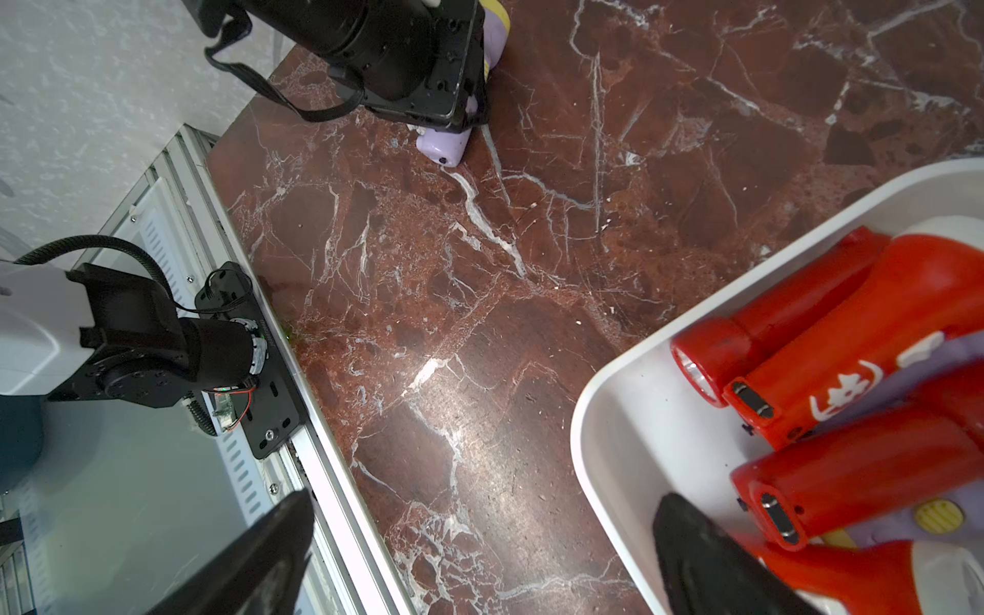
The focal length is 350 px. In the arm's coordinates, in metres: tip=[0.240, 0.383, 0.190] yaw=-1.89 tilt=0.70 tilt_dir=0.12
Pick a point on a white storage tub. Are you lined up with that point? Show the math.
White storage tub: at (654, 443)
Spot straight below the gripper: (562, 419)
Offset right in the picture ≈ 0.062 m
Offset up in the picture ≈ -0.011 m
Picture right, in the arm's axes = (cos(yaw), sin(yaw)) = (cos(-1.89), sin(-1.89)) = (-0.314, -0.949)
Picture up, in the arm's axes = (-sin(yaw), cos(yaw)) = (0.949, -0.314)
Move = offset right × picture right + offset up × picture up = 0.062 × (-0.314, -0.949) + (-0.011) × (0.949, -0.314) = (-0.030, -0.055) m
Goal = tip + move = (0.240, 0.383) + (-0.030, -0.055) = (0.210, 0.328) m
Length of the move = √((-0.030)² + (-0.055)²) = 0.063 m
Lined up (within 0.02 m)? 0.063 ≥ 0.02, so no
